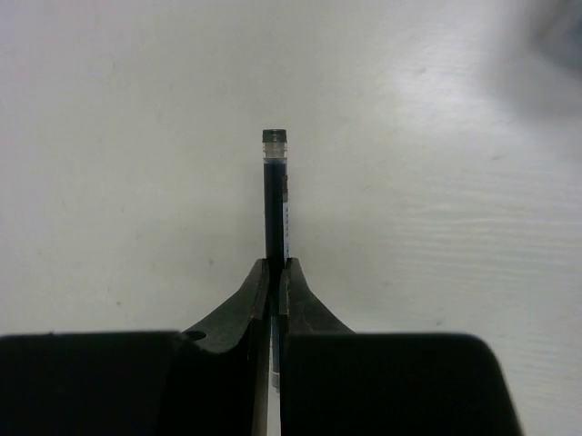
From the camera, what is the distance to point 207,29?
200mm

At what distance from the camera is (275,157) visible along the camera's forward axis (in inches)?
5.58

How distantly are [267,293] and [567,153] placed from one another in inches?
6.62

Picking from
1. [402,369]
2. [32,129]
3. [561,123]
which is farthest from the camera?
[32,129]

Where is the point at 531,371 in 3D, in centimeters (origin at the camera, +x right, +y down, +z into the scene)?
(12.8, 8.1, 19.0)

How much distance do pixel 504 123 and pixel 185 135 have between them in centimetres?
17.1

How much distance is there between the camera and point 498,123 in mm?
179

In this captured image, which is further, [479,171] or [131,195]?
[131,195]

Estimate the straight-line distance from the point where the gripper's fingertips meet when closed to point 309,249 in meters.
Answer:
0.058

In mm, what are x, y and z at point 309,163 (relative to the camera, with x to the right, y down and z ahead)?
(9, -31, 199)

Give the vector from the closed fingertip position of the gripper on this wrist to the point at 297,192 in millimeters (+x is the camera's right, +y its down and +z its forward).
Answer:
(8, -35, 53)

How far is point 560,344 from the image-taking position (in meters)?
0.186

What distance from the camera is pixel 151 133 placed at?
0.703ft

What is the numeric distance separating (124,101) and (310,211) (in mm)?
131

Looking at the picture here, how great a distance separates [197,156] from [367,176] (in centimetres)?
9.8

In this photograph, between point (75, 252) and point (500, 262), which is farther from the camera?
point (75, 252)

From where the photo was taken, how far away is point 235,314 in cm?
8.7

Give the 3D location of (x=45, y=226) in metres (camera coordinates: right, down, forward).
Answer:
(-0.165, 0.004, 0.237)

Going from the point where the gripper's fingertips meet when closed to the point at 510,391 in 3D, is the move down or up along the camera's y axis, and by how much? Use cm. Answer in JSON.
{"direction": "down", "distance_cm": 7.4}

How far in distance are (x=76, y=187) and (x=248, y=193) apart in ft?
0.378

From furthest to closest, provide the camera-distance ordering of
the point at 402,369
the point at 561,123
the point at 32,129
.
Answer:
the point at 32,129
the point at 561,123
the point at 402,369

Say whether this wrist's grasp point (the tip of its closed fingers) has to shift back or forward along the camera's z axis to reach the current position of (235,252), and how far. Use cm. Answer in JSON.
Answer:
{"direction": "forward", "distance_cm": 6.4}

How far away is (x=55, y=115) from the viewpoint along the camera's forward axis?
225 mm

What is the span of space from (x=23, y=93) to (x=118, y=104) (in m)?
0.069

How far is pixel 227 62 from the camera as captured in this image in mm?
200

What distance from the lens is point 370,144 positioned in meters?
0.192

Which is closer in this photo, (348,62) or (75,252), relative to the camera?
(348,62)
